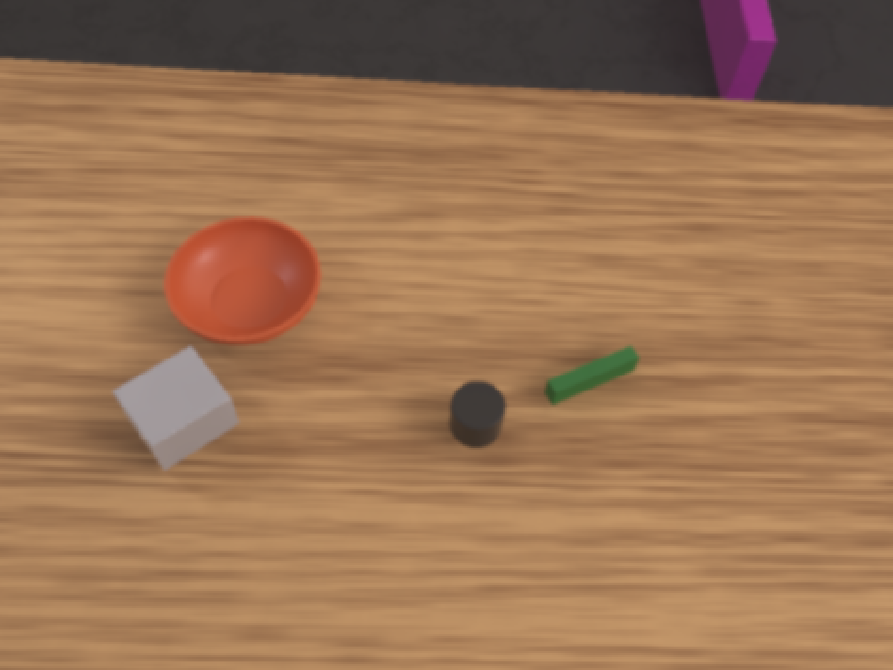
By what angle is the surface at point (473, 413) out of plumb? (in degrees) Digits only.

90

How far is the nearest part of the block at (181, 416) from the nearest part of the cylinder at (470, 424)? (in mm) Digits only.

157

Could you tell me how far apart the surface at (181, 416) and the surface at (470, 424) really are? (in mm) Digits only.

203

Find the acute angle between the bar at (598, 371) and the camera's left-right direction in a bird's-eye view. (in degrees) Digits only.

25

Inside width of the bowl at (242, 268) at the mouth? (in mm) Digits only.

112

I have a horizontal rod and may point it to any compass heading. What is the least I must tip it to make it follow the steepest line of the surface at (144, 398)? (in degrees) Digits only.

0

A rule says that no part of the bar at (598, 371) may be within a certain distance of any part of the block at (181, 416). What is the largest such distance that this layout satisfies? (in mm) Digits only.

234

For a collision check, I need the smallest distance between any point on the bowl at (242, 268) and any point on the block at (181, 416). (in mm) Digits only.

15

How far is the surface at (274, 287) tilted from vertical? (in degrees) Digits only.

89

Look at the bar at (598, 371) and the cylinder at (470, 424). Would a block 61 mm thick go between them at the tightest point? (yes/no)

no

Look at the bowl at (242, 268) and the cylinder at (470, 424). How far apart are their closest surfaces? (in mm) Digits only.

135

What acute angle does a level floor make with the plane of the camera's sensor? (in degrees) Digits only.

32

